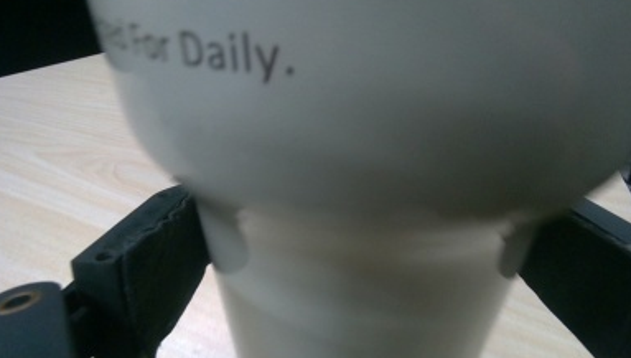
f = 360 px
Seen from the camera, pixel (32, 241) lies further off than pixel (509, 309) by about 4.9 centimetres.
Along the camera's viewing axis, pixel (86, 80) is 54.6 centimetres out.
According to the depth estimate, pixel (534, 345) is 18.2 centimetres from the camera.
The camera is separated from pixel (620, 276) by 6.1 centimetres.
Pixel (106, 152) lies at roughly 35.3 centimetres from the camera.
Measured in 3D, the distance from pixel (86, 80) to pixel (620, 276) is 64.9 centimetres.
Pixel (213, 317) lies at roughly 20.3 centimetres from the camera.
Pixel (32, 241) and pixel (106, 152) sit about 12.5 centimetres from each other.
